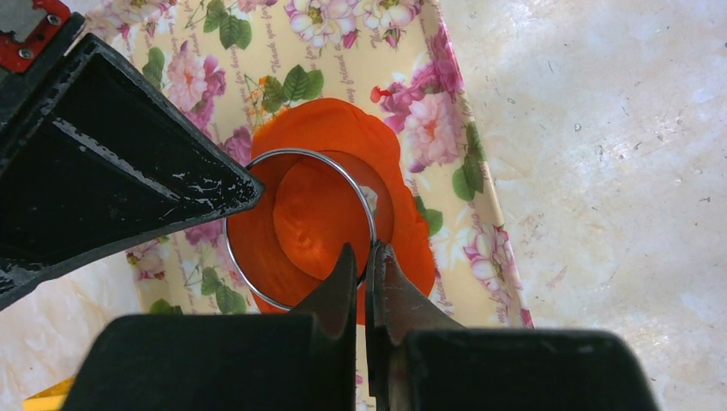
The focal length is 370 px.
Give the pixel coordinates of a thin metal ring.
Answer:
(297,151)

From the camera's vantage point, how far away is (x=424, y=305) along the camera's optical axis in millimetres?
88

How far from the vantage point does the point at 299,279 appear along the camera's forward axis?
0.617 feet

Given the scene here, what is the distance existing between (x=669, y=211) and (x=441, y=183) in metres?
0.089

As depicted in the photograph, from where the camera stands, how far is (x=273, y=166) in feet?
0.599

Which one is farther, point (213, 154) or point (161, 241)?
point (161, 241)

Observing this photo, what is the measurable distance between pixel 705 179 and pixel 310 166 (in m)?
0.162

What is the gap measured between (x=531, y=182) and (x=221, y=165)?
130 millimetres

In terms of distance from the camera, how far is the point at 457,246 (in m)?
0.169

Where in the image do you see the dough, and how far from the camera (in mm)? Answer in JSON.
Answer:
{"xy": [391, 184], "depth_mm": 175}

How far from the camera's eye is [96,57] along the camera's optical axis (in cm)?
10.1

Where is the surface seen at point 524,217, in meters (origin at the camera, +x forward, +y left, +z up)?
(0.161, -0.067, -0.005)

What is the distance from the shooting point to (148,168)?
12.6cm

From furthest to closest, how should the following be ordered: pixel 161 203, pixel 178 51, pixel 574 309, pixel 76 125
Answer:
pixel 178 51
pixel 574 309
pixel 161 203
pixel 76 125

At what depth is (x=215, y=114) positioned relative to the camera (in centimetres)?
20.9

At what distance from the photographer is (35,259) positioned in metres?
0.101

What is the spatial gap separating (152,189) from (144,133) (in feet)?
0.064

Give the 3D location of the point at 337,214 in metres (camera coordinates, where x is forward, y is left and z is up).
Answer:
(0.180, 0.016, -0.004)
